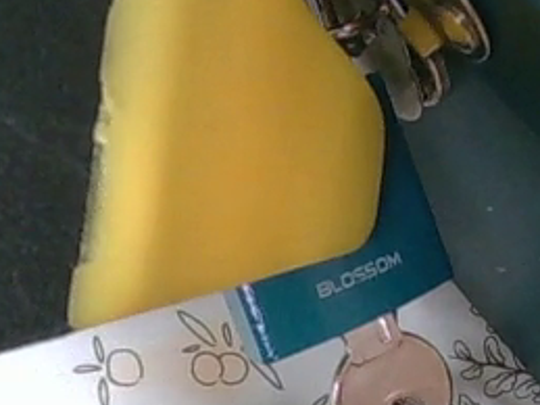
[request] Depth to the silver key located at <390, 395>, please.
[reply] ~12.8 centimetres.
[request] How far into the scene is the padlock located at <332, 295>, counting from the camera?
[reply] ~8.3 centimetres.
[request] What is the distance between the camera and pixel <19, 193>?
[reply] ~5.1 centimetres.
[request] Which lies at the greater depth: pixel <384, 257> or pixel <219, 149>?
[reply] Pixel <384, 257>.
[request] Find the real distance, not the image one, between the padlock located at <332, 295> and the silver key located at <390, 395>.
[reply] ~5.1 centimetres.
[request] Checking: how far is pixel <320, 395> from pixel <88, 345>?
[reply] ~3.7 centimetres.
